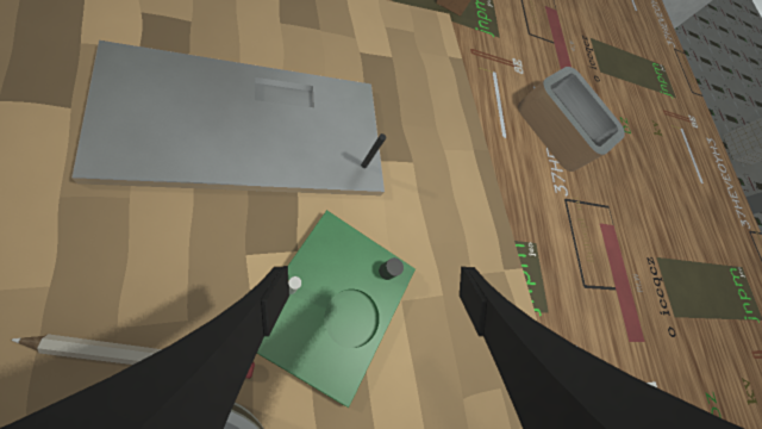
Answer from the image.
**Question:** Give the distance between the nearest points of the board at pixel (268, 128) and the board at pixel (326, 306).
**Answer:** 1.7 centimetres

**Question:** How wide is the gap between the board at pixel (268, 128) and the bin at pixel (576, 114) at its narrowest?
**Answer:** 17.6 centimetres

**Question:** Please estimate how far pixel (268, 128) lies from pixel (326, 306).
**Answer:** 13.7 centimetres

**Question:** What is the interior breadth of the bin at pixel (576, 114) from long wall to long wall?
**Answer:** 5.2 centimetres

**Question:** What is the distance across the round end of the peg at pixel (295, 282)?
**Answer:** 0.7 centimetres

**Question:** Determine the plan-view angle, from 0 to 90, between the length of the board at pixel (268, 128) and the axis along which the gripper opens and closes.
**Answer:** 7 deg

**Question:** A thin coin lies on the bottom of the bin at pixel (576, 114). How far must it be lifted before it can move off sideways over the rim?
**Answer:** 2.9 centimetres

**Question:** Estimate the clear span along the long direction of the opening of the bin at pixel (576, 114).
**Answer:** 7.9 centimetres

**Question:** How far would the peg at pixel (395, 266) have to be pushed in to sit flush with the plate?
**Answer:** 1.5 centimetres

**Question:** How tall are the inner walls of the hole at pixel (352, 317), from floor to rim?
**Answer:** 0.4 centimetres

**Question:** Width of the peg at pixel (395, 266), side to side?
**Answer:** 1.3 centimetres

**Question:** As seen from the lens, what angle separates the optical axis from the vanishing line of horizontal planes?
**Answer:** 61 deg

